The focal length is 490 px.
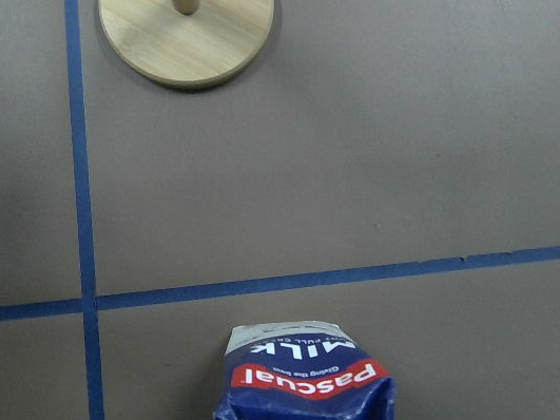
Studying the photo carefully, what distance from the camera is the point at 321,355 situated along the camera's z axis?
0.205 metres

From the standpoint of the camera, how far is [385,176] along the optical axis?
14.25 inches

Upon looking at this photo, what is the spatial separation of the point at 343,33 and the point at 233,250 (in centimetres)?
18.4

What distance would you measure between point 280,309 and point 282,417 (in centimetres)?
18.7

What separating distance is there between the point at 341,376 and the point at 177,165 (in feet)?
0.716

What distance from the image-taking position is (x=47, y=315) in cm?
34.1

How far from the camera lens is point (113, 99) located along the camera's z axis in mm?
358

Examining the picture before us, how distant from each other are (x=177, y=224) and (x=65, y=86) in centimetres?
13.0

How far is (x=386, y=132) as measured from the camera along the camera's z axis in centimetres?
36.6

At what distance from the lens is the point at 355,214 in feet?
1.175

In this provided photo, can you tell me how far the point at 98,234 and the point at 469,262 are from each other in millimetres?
268

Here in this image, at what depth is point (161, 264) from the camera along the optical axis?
34.8 centimetres

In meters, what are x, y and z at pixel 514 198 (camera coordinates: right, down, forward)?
(0.175, -0.008, 0.365)

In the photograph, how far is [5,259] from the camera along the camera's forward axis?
1.126ft

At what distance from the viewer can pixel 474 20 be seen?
0.378m

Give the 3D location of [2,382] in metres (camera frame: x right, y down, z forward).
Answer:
(-0.188, 0.117, 0.335)

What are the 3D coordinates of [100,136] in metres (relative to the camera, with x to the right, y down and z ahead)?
(-0.129, -0.053, 0.355)

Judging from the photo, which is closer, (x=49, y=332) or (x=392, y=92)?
(x=49, y=332)

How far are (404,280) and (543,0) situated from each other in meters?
0.249
